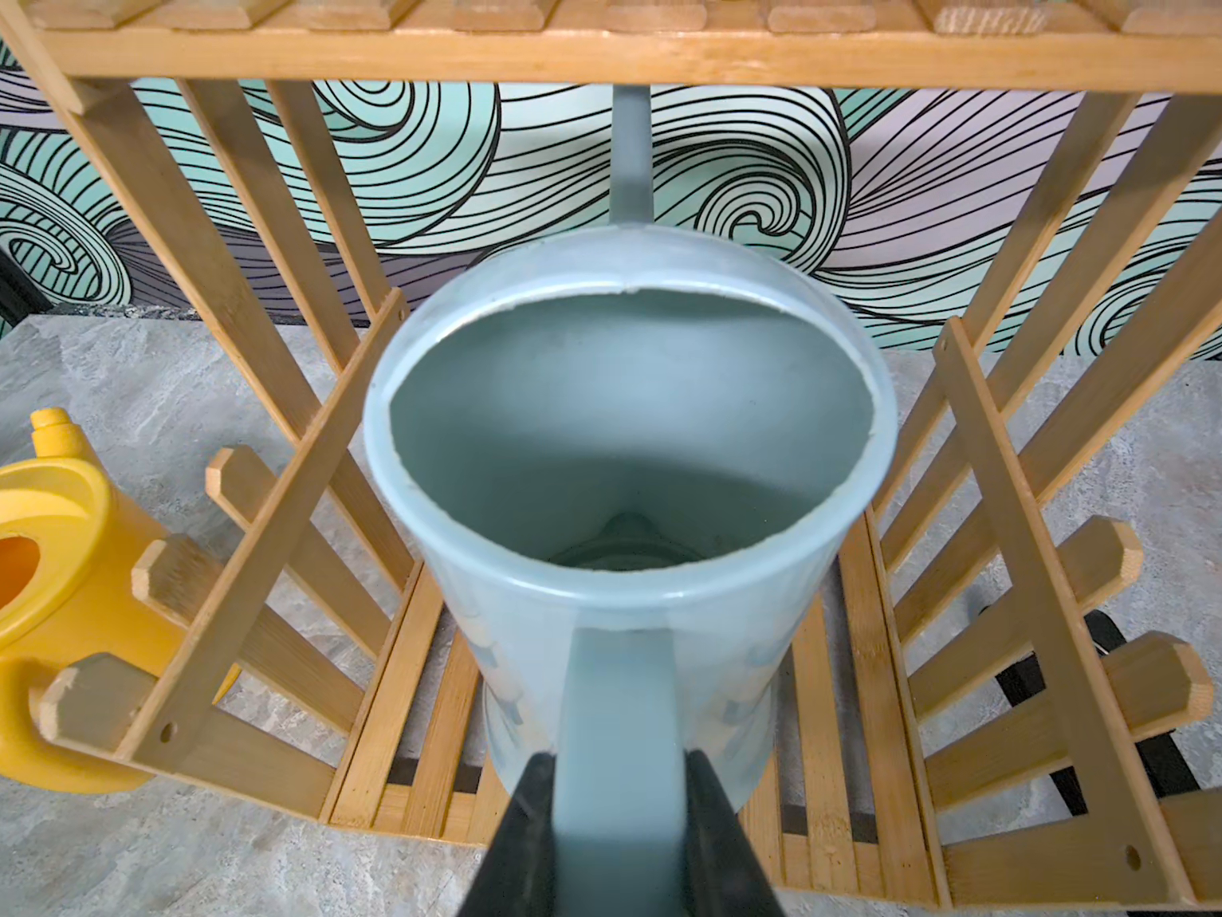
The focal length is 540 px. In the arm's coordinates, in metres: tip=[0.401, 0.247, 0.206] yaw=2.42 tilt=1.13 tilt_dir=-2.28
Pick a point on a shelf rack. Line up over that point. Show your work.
Shelf rack: pixel (366, 769)
Spot straight below the gripper: (611, 778)
Error right in the picture: about -0.126 m
Error up in the picture: about 0.036 m
Picture right, in the arm's axes = (cos(yaw), sin(yaw)) = (cos(2.42), sin(2.42)) = (-0.751, 0.661)
Picture up, in the arm's axes = (-sin(yaw), cos(yaw)) = (-0.661, -0.751)
Move = error right * picture right + error up * picture up = -0.126 * (-0.751, 0.661) + 0.036 * (-0.661, -0.751) = (0.071, -0.110) m
New position = tip + move = (0.401, 0.247) + (0.071, -0.110) = (0.472, 0.137) m
Distance to move = sqrt(0.071^2 + (-0.110)^2) = 0.131 m
Lined up before moving (within 0.02 m)? 0.131 >= 0.02, so no
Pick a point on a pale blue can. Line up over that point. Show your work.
Pale blue can: pixel (626, 596)
Spot straight below the gripper: (611, 778)
Error right in the picture: about 0.002 m
Error up in the picture: about 0.023 m
Picture right, in the arm's axes = (cos(yaw), sin(yaw)) = (cos(2.42), sin(2.42)) = (-0.751, 0.661)
Picture up, in the arm's axes = (-sin(yaw), cos(yaw)) = (-0.661, -0.751)
Move = error right * picture right + error up * picture up = 0.002 * (-0.751, 0.661) + 0.023 * (-0.661, -0.751) = (-0.017, -0.016) m
New position = tip + move = (0.401, 0.247) + (-0.017, -0.016) = (0.384, 0.231) m
Distance to move = sqrt((-0.017)^2 + (-0.016)^2) = 0.023 m
Lined up before moving (within 0.02 m)? 0.023 >= 0.02, so no
